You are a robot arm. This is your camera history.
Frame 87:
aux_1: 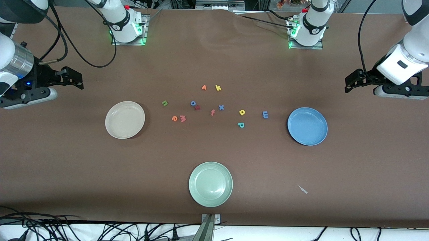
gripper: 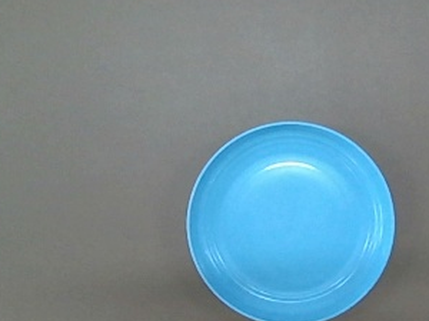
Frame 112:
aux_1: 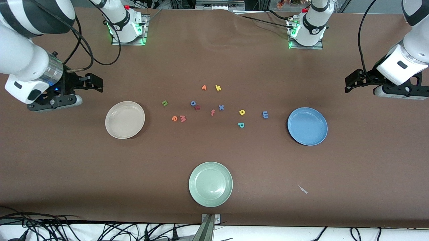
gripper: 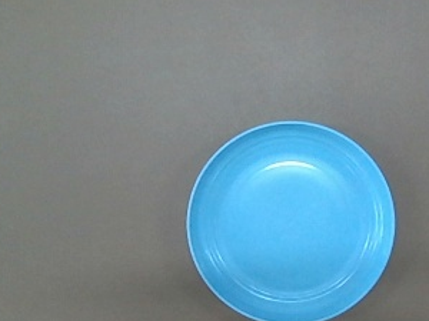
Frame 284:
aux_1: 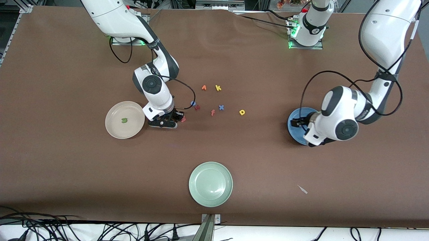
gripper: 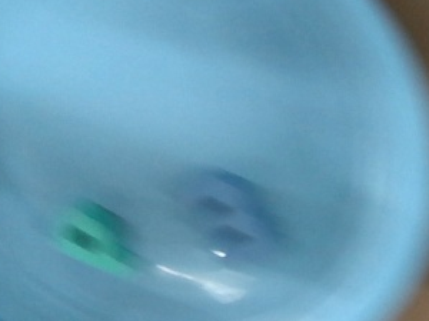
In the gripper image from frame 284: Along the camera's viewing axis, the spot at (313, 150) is 19.5 cm out.
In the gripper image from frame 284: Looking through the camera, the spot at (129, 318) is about 24.2 cm away.
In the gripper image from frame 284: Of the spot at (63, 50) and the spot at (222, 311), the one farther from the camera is the spot at (222, 311).
